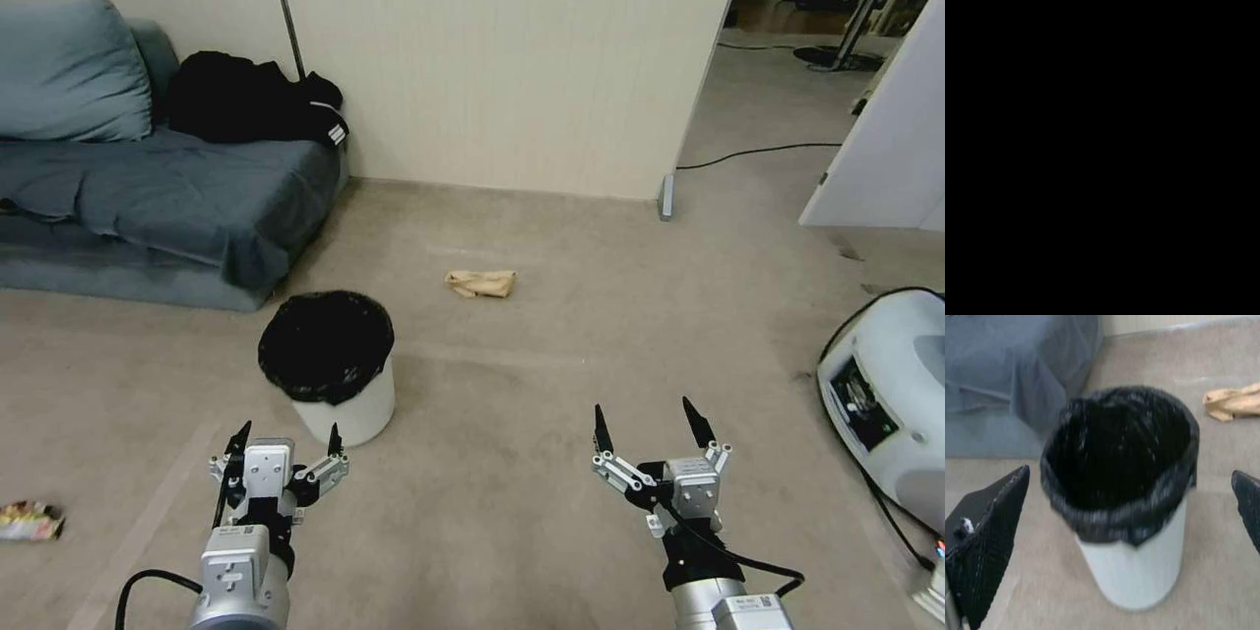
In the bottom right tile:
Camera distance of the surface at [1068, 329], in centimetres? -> About 86 cm from the camera.
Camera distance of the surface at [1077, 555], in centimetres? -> About 59 cm from the camera.
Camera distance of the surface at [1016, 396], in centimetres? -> About 68 cm from the camera.
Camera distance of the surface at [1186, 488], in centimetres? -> About 31 cm from the camera.
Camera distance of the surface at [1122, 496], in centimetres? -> About 57 cm from the camera.
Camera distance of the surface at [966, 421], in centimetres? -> About 85 cm from the camera.
